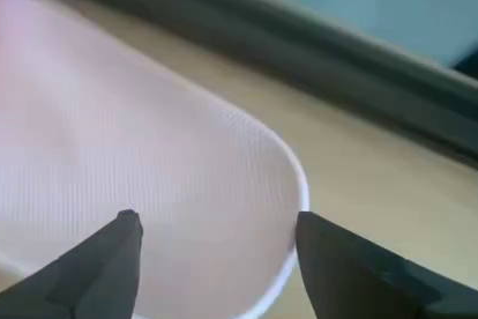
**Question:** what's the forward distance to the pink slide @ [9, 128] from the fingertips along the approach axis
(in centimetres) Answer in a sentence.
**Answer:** Depth-wise, along the approach, the pink slide @ [9, 128] lies in front of the fingers by 4.1 centimetres.

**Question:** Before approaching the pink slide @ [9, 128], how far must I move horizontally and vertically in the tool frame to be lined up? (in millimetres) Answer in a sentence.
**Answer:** The alignment correction needed for the pink slide @ [9, 128] in the gripper's own frame is 77 millimetres left and 21 millimetres up.

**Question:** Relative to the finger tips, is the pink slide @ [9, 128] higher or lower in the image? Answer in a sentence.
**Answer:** The pink slide @ [9, 128] is higher in the image.

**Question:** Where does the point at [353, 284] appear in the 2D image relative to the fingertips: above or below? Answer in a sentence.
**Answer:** In the 2D image, the point at [353, 284] is below the fingertips.

